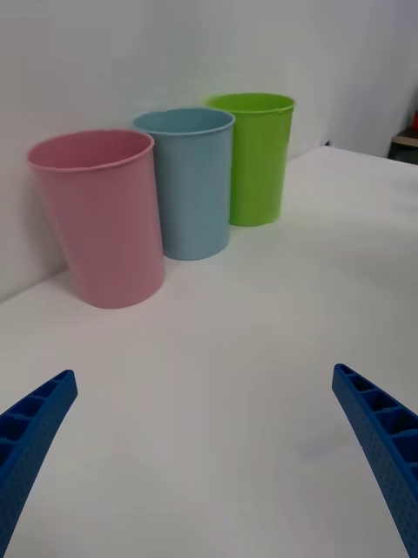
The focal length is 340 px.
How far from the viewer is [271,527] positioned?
0.973 feet

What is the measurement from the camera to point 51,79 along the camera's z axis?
0.468m

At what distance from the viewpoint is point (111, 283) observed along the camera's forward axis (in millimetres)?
499

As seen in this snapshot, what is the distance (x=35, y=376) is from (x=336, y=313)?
42.5 centimetres

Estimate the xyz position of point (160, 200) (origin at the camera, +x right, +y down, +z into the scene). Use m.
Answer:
(-0.077, -0.131, 0.559)

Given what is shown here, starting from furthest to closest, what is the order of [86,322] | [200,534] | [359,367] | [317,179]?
1. [317,179]
2. [86,322]
3. [359,367]
4. [200,534]

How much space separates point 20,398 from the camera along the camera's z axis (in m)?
0.411

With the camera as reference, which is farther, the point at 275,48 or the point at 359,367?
the point at 275,48

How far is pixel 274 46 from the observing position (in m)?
0.745

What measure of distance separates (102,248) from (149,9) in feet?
1.247

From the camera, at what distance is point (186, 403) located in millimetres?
401

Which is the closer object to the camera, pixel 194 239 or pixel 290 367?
pixel 290 367

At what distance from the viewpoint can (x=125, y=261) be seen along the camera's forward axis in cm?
48.4

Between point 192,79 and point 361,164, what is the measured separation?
0.583 m

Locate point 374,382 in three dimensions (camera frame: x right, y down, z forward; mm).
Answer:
(200, 122, 408)

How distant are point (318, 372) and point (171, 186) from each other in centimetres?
34.5

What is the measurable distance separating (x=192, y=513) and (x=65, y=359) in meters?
0.252

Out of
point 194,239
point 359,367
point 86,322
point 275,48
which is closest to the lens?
point 359,367

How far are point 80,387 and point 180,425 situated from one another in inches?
5.43

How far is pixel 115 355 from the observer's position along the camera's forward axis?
46.1cm

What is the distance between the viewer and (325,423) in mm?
372

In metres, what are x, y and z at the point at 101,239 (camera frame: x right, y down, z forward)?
(-0.140, -0.055, 0.452)
